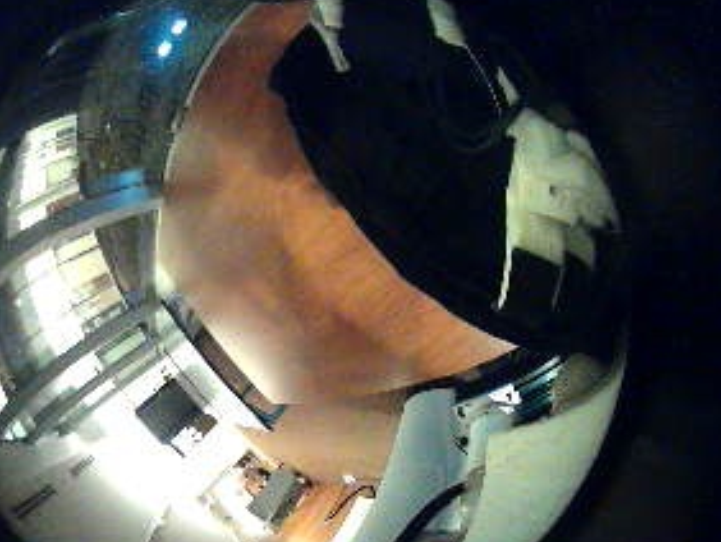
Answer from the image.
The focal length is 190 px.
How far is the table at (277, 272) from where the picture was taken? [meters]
0.273
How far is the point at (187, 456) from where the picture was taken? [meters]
2.221
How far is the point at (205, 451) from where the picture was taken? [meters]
2.831
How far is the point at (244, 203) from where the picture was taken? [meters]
0.246
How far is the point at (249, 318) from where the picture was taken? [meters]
0.334
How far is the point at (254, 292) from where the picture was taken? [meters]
0.303
